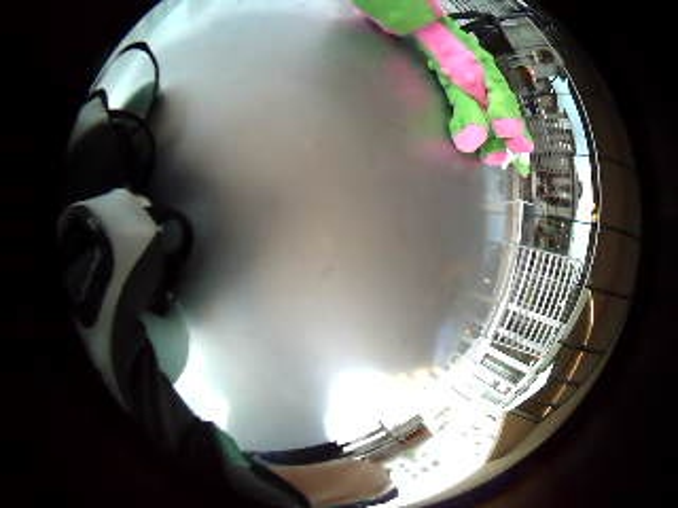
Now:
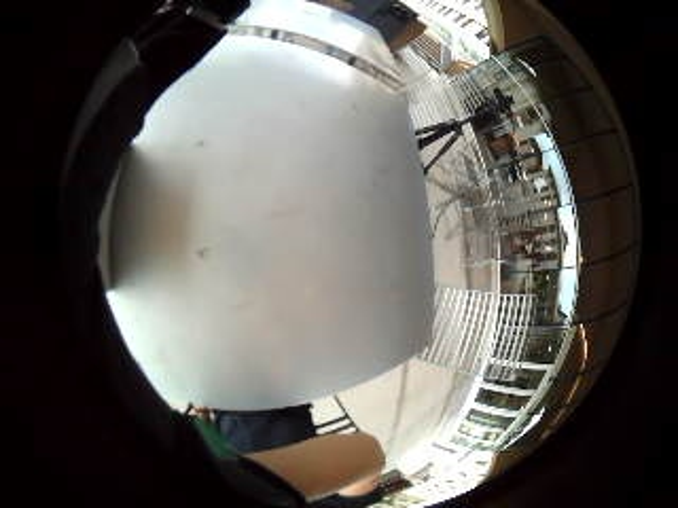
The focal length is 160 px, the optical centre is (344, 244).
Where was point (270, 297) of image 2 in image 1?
out of view
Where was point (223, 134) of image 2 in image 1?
out of view
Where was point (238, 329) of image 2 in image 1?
out of view
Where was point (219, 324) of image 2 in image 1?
out of view
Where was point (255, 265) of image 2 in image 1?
out of view
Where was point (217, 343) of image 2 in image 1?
out of view
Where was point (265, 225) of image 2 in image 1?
out of view
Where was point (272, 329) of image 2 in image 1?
out of view
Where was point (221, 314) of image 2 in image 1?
out of view
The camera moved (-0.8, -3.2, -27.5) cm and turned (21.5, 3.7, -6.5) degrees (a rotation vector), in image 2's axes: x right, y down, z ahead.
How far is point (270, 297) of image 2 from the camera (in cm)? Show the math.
Match in image 1: out of view, so can't triangulate
Estimated depth ≈ 24.6 cm
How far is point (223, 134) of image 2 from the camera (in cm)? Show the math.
Match in image 1: out of view, so can't triangulate
Estimated depth ≈ 20.1 cm
